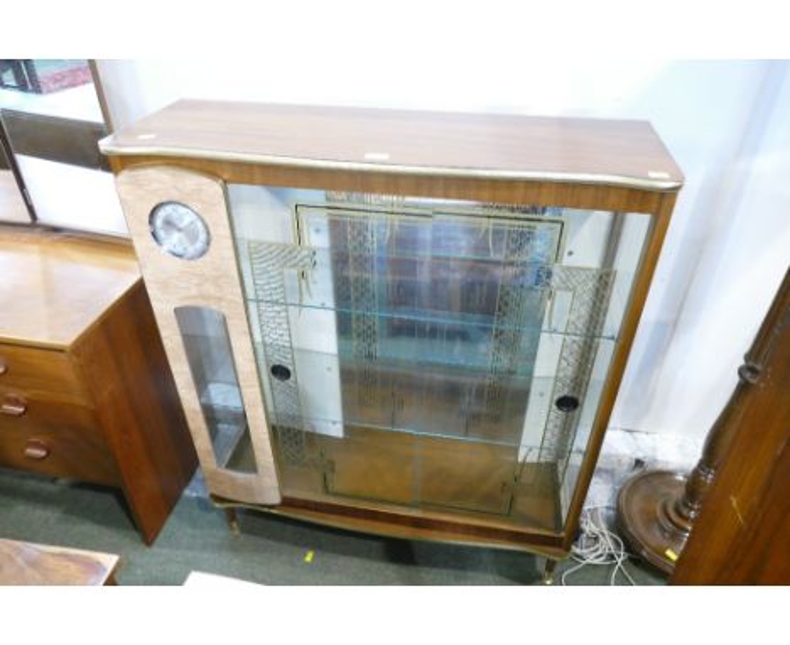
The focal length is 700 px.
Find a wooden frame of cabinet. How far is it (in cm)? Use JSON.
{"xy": [375, 168], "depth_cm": 118.2}
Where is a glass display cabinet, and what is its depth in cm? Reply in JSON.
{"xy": [395, 304], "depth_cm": 154.8}
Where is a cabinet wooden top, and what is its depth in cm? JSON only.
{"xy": [409, 140], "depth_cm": 127.1}
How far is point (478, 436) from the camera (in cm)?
170.6
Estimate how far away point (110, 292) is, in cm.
159.8
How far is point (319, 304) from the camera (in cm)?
154.9
